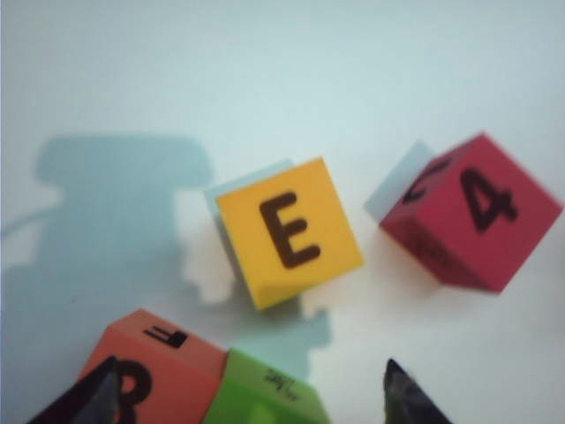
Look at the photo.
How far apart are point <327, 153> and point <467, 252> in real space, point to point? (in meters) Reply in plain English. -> The direct distance between point <327, 153> and point <467, 252> works out to 0.091 meters.
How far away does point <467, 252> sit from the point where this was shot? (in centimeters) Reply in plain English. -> The camera sees point <467, 252> at a depth of 17.5 centimeters.
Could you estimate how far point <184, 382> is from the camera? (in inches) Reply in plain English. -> The distance between the lens and point <184, 382> is 6.2 inches.
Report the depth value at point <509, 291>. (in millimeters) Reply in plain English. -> The distance from the camera to point <509, 291> is 229 millimeters.
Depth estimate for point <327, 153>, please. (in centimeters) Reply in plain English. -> The depth of point <327, 153> is 22.5 centimeters.
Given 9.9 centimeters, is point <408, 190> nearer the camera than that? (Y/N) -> N
